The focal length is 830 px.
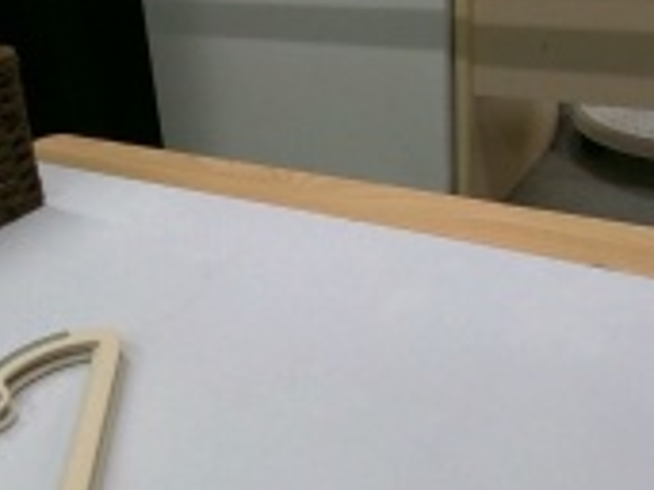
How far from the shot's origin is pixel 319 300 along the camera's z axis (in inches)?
18.24

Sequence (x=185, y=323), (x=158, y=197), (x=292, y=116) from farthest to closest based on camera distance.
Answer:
(x=292, y=116) > (x=158, y=197) > (x=185, y=323)

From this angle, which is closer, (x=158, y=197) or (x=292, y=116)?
(x=158, y=197)

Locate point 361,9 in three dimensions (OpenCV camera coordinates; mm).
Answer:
(59, -435, 1573)

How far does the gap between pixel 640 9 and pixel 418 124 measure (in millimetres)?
421

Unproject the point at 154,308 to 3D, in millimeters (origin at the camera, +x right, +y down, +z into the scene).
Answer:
(-99, 36, 468)

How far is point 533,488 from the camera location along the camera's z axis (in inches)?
12.95

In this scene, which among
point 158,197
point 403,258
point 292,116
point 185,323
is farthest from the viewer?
point 292,116

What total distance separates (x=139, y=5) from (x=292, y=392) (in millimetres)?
1458

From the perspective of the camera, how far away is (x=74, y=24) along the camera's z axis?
60.25 inches

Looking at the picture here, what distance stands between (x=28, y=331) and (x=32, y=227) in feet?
0.470

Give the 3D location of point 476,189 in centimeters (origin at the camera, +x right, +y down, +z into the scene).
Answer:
(29.4, -11.0, 171.9)

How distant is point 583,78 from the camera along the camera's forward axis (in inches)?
59.58

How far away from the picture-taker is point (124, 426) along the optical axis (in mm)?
379

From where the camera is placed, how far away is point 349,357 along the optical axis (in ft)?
1.356

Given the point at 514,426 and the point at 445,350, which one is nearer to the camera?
the point at 514,426

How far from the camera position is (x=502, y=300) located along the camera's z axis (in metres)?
0.449

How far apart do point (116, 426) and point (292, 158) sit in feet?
4.658

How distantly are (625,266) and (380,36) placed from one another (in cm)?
115.5

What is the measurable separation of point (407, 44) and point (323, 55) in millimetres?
172

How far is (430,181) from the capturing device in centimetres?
167.0

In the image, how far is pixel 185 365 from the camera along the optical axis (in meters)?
0.418
